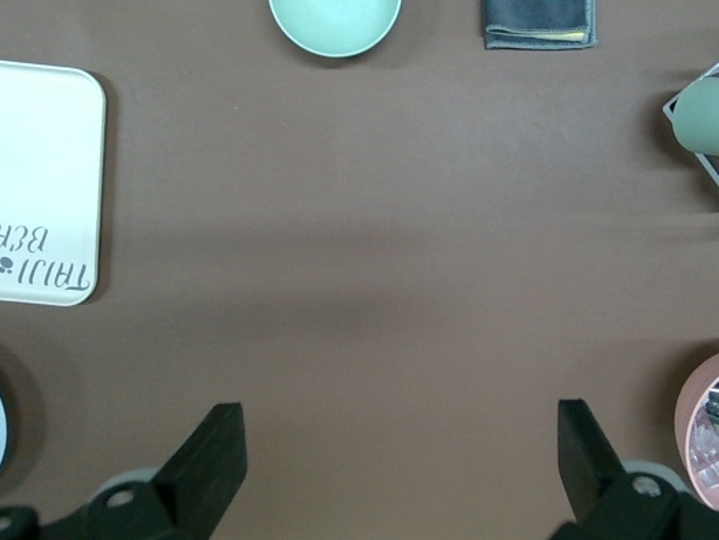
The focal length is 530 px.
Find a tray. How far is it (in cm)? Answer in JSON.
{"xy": [48, 106], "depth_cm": 58.3}
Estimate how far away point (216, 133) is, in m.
0.59
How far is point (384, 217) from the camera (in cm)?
60.5
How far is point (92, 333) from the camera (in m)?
0.61
